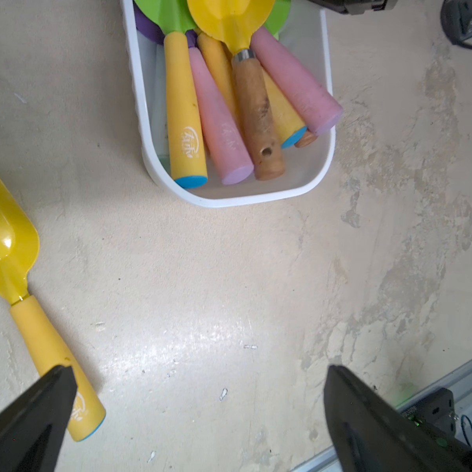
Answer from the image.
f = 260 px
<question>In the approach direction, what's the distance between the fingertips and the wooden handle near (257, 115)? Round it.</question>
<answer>The wooden handle near (257, 115): 0.14 m.</answer>
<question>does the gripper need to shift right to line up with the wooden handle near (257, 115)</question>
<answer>Yes</answer>
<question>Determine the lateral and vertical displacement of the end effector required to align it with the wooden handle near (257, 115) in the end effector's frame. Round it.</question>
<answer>Move 0.04 m right and 0.07 m up.</answer>
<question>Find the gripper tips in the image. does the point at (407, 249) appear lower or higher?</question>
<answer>The point at (407, 249) is higher in the image.</answer>
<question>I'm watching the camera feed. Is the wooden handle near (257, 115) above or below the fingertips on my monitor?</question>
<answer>The wooden handle near (257, 115) appears above the fingertips in the image.</answer>
